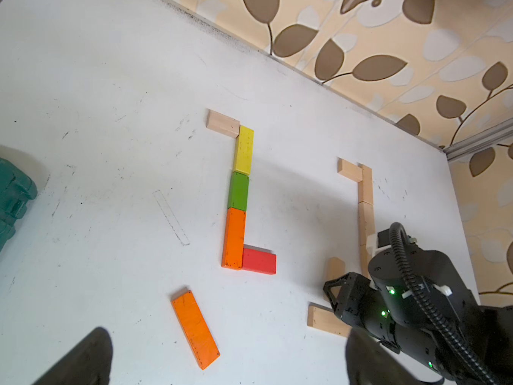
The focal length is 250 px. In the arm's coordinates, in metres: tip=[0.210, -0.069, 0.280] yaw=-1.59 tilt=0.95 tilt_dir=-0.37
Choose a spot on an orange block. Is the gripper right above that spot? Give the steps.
Orange block: pixel (201, 341)
Where the gripper would land: (137, 320)
Gap right in the picture: about 0.084 m
Gap up in the picture: about -0.024 m
Picture right, in the arm's axes = (cos(yaw), sin(yaw)) = (cos(-1.59), sin(-1.59)) = (-0.019, -1.000)
Picture up, in the arm's axes = (-sin(yaw), cos(yaw)) = (1.000, -0.019)
Move = gap right * picture right + gap up * picture up = 0.084 * (-0.019, -1.000) + (-0.024) * (1.000, -0.019) = (-0.026, -0.084) m
New position = tip + move = (0.210, -0.069) + (-0.026, -0.084) = (0.184, -0.153) m
Distance to move = sqrt((-0.026)^2 + (-0.084)^2) = 0.088 m
Lined up (within 0.02 m)? 0.088 >= 0.02, so no
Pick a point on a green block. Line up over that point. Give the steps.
Green block: pixel (239, 180)
Where the gripper would land: (137, 320)
Gap right in the picture: about 0.139 m
Gap up in the picture: about 0.203 m
Picture right, in the arm's axes = (cos(yaw), sin(yaw)) = (cos(-1.59), sin(-1.59)) = (-0.019, -1.000)
Picture up, in the arm's axes = (-sin(yaw), cos(yaw)) = (1.000, -0.019)
Move = gap right * picture right + gap up * picture up = 0.139 * (-0.019, -1.000) + 0.203 * (1.000, -0.019) = (0.200, -0.143) m
New position = tip + move = (0.210, -0.069) + (0.200, -0.143) = (0.410, -0.212) m
Distance to move = sqrt(0.200^2 + (-0.143)^2) = 0.246 m
Already lined up (within 0.02 m)? 0.246 >= 0.02, so no
